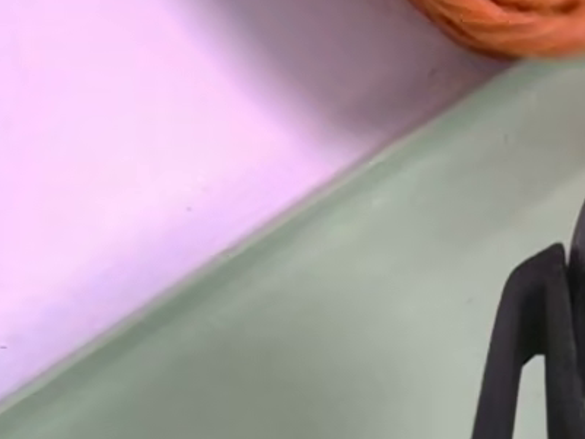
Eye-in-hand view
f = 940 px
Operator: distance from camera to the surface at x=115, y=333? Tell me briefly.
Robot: I'd say 29.7 centimetres.
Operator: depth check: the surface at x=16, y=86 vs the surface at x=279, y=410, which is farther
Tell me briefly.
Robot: The surface at x=16, y=86 is farther.
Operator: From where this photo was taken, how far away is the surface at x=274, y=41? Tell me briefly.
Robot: It's about 34.3 centimetres away.
